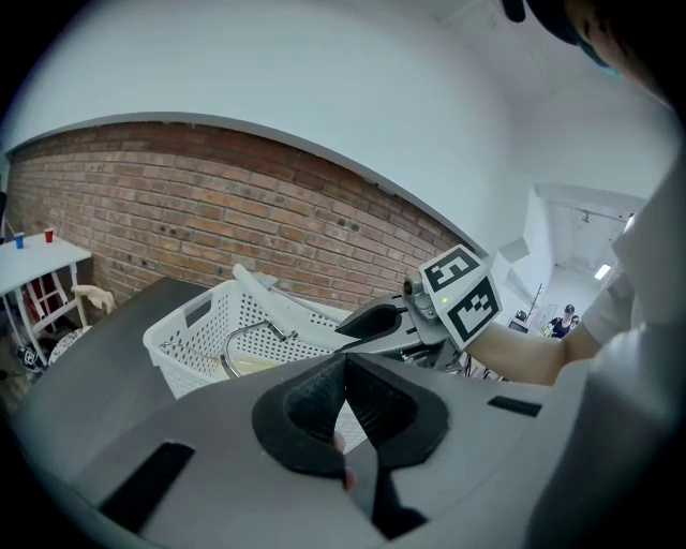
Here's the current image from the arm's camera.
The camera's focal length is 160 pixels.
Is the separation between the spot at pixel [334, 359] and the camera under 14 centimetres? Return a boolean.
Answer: true
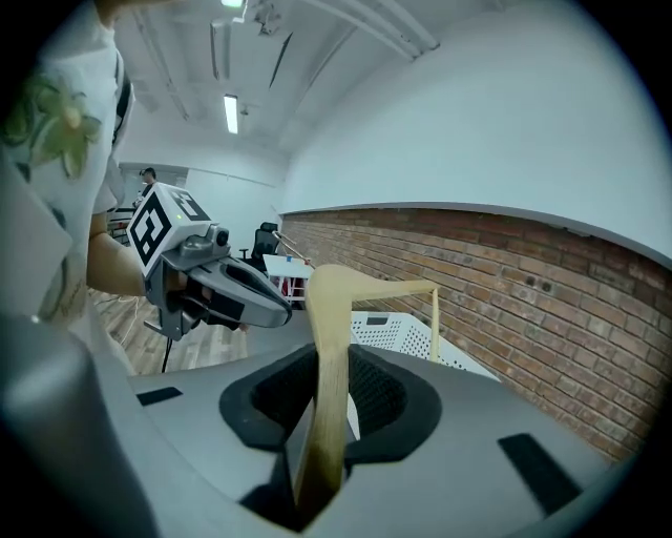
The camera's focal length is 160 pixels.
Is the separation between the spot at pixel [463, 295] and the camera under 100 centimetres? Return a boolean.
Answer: true
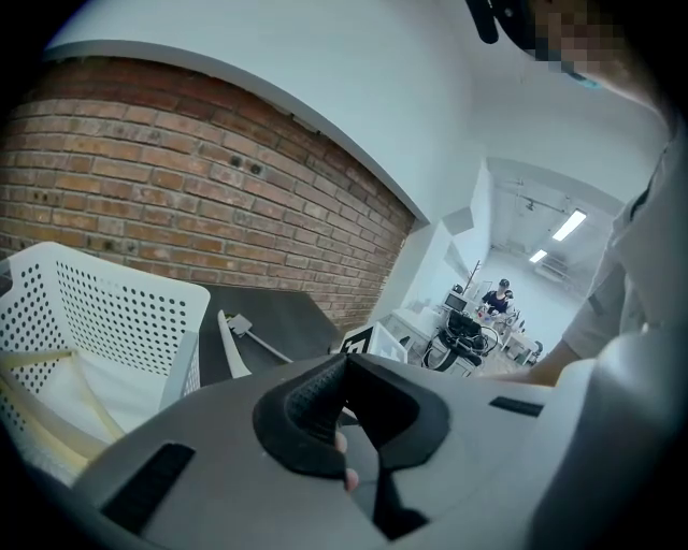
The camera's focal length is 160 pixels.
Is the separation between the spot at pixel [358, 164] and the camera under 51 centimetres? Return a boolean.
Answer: false
